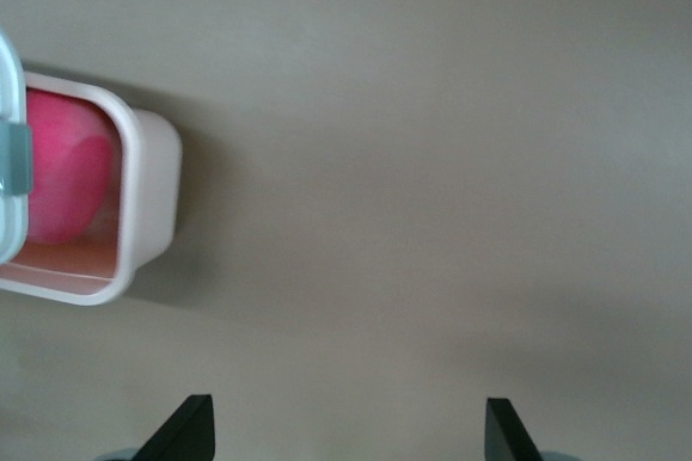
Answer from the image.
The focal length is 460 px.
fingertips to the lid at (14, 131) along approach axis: 25.2 centimetres.
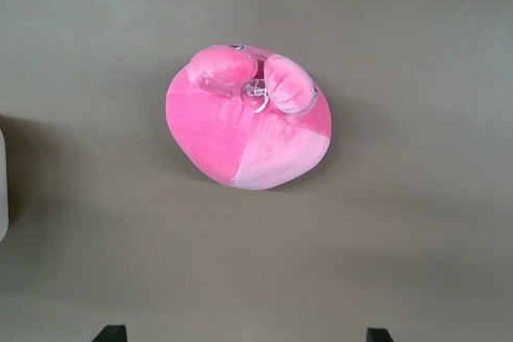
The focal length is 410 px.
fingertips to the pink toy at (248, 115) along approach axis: 21.9 centimetres.
